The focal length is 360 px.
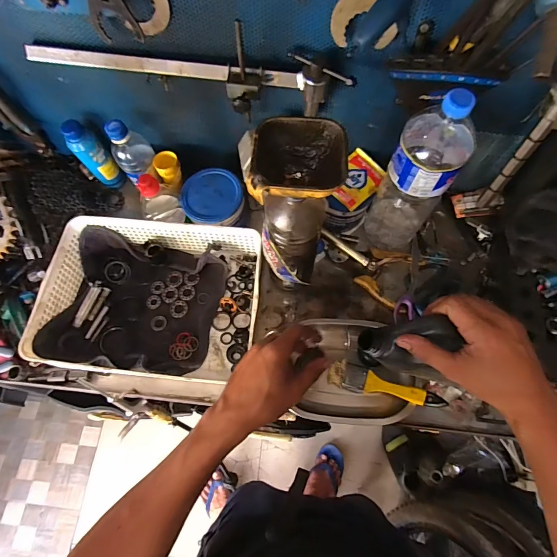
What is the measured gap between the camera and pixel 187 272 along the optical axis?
637mm

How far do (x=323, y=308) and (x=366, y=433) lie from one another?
0.890m

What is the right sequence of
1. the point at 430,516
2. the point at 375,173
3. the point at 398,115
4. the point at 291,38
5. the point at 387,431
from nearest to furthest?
the point at 291,38 → the point at 398,115 → the point at 375,173 → the point at 430,516 → the point at 387,431

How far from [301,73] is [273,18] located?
69 millimetres

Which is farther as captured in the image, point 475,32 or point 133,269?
point 133,269

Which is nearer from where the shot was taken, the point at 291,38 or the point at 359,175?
the point at 291,38

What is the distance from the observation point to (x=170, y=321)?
1.984 ft

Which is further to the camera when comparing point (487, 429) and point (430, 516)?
point (430, 516)

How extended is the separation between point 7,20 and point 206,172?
0.303 m

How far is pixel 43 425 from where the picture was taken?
1339 mm

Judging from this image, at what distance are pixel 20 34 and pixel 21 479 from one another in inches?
55.09

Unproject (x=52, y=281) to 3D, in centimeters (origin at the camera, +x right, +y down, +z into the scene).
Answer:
(-35.1, 0.4, 56.1)

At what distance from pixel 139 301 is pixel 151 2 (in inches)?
16.75

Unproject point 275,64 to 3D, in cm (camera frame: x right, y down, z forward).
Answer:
(-0.4, -28.1, 47.5)

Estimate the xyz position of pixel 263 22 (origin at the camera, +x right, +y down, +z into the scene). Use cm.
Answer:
(-1.8, -31.1, 43.9)

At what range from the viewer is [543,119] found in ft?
1.525

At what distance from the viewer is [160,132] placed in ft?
2.013

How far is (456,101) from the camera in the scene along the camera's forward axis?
0.387 meters

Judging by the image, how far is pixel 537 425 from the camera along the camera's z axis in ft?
1.116

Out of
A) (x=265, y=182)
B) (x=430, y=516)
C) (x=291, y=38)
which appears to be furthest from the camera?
(x=430, y=516)

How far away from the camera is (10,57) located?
51.2cm

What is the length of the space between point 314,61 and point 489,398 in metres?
0.433

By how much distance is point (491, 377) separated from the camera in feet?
1.166
